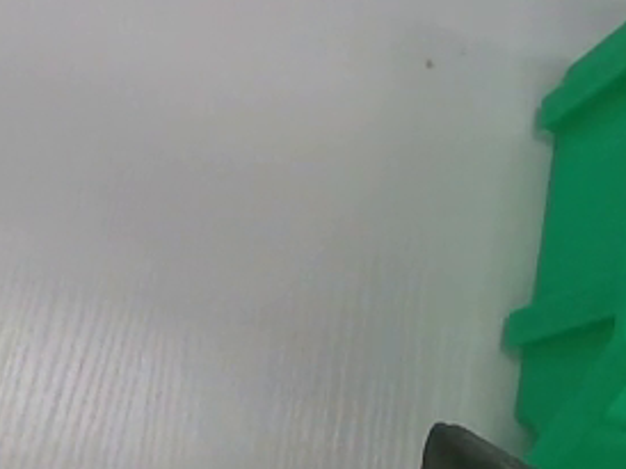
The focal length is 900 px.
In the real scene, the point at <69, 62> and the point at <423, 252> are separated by 6.0 inches, point to point.
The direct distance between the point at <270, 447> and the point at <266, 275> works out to 2.5 inches.
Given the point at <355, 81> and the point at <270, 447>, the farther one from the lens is the point at <355, 81>.
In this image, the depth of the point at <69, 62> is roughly 13.2 inches.
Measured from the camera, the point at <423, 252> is 14.0 inches away.
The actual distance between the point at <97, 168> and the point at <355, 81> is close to 4.3 inches.
